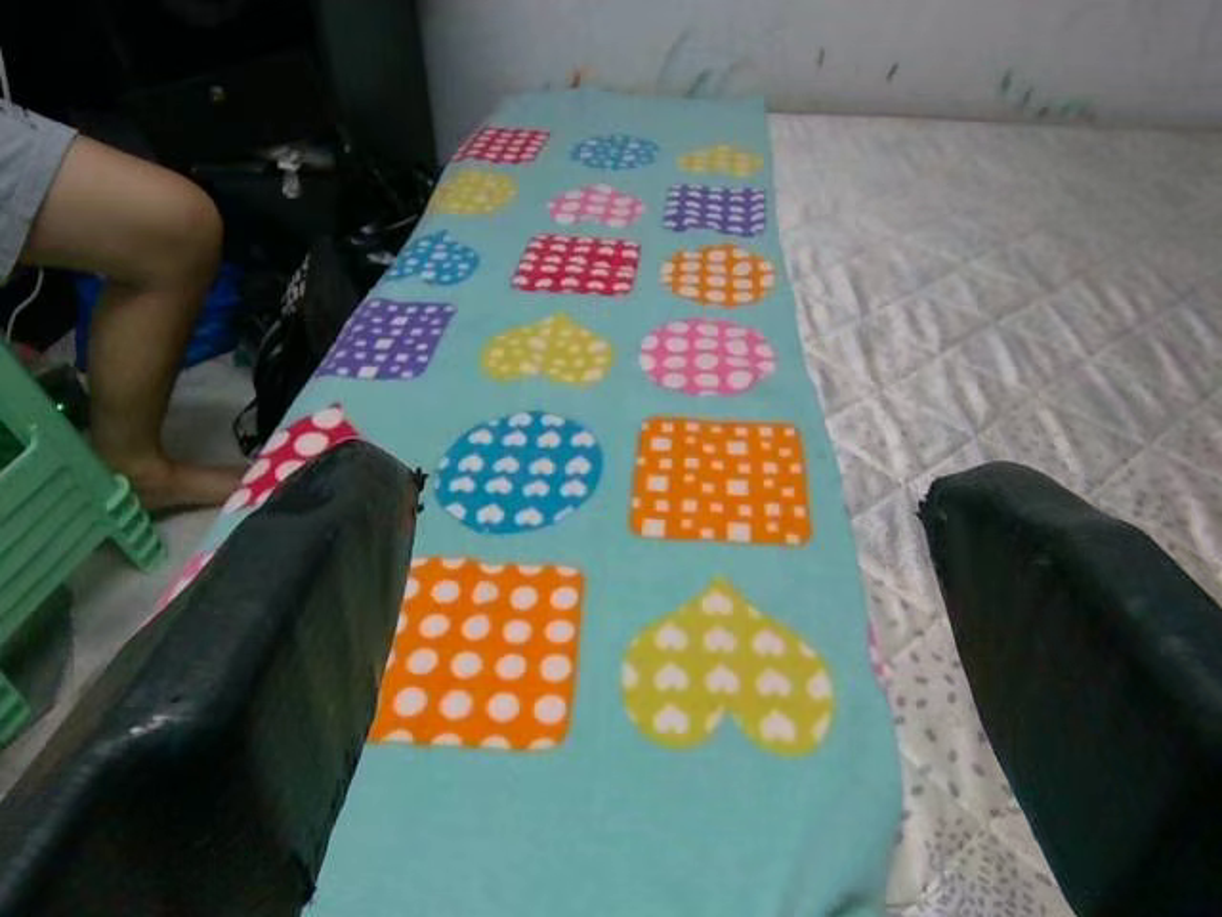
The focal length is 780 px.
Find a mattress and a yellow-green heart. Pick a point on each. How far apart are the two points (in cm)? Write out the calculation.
Mattress: pixel (1007, 285), depth: about 87.5 cm
Yellow-green heart: pixel (715, 658), depth: about 49.6 cm
Gap across the image: about 49.4 cm
Depth gap = 87.5 - 49.6 = 37.9 cm
Distance = sqrt(gap across the image^2 + depth gap^2) = sqrt(49.4^2 + 37.9^2) = 62.3 cm
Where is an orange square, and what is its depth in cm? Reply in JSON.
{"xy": [482, 667], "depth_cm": 48.8}
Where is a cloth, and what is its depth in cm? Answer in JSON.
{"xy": [35, 142], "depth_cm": 80.7}
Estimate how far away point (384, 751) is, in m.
0.445
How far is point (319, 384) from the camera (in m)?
0.716
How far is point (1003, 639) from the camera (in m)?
0.085
